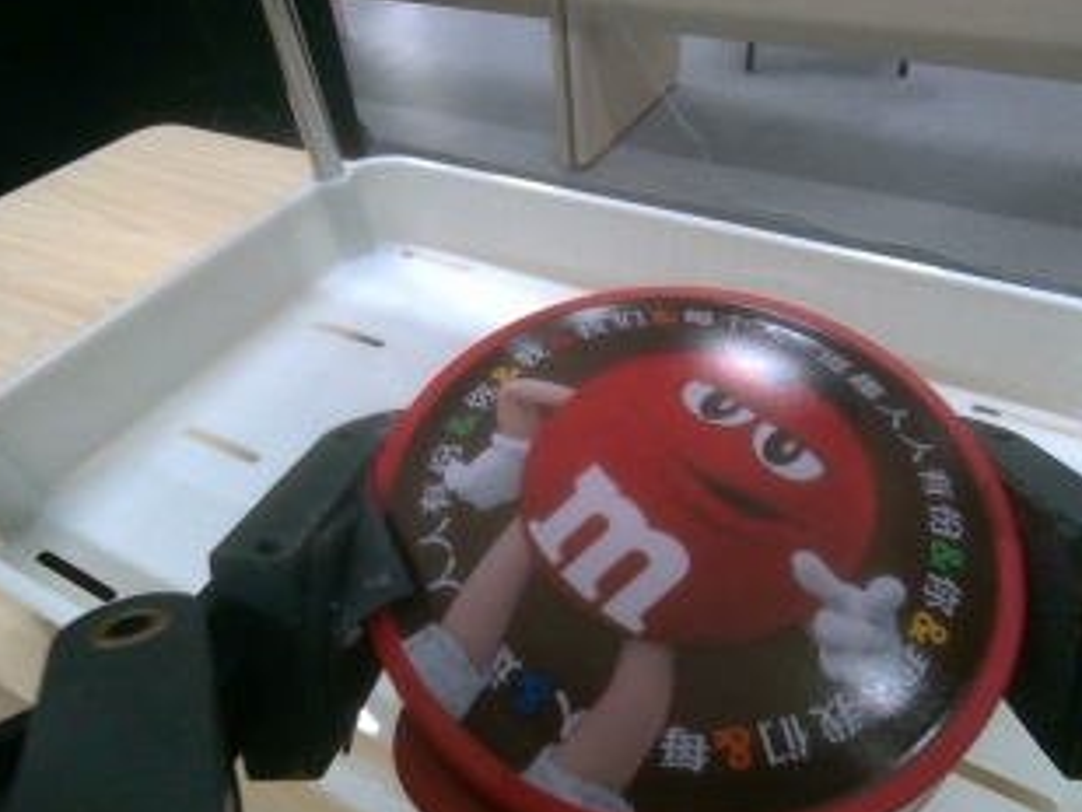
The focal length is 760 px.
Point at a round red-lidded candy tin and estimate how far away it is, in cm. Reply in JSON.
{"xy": [702, 642], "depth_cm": 7.0}
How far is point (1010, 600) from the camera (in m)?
0.073
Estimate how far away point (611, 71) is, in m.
1.830
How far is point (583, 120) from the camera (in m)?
1.794
